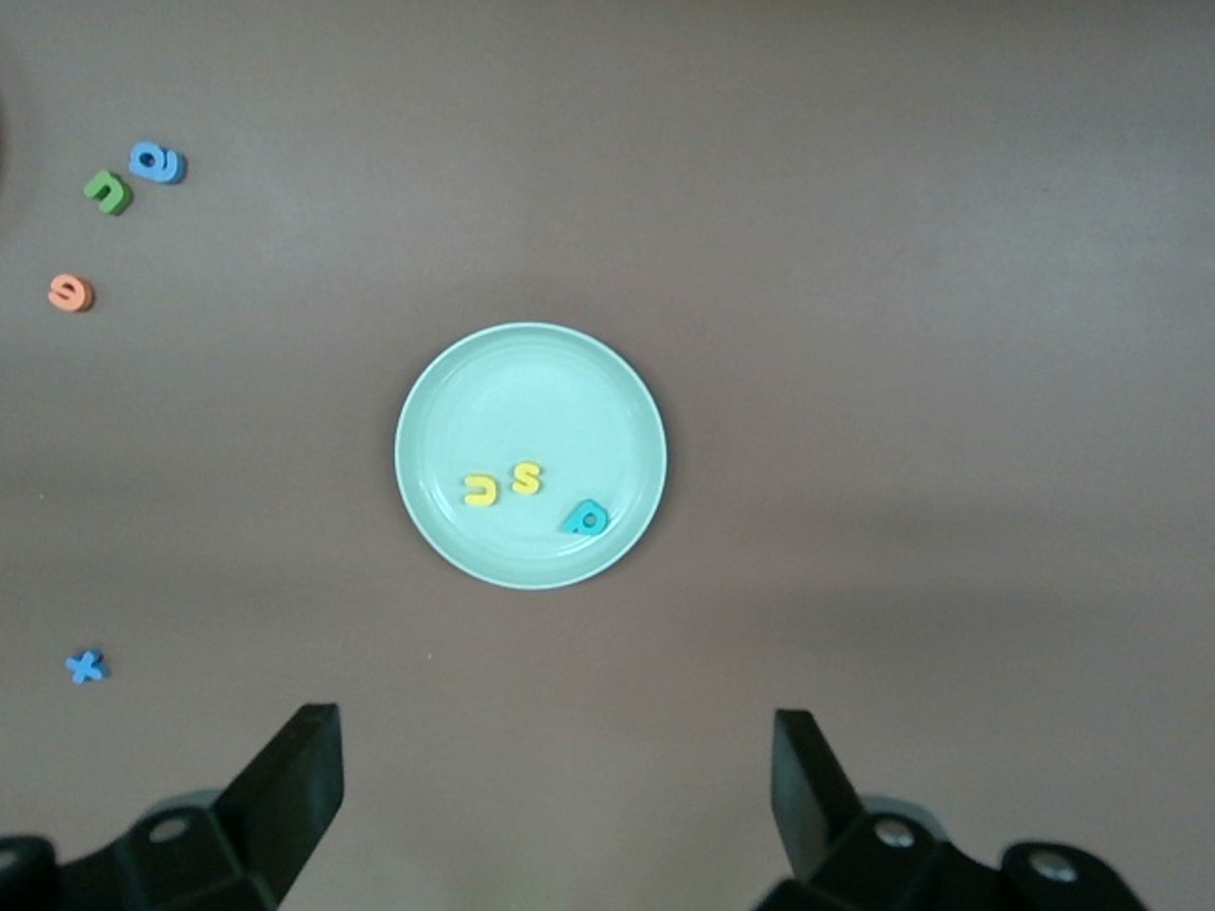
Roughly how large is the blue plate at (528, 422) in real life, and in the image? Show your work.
True size ≈ 19.9 cm
Opposite edges: (395, 456), (665, 456)
Apparent size = 665 - 395 = 270 px
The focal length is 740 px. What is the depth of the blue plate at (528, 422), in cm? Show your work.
Distance from the camera = focal length * true size / apparent size = 740 * 19.9 / 270 = 54.5 cm
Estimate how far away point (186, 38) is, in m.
0.51
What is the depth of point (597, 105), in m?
0.52
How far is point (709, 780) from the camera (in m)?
0.61
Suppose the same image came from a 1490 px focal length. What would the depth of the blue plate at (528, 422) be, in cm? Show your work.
Distance from the camera = focal length * true size / apparent size = 1490 * 19.9 / 270 = 109.8 cm
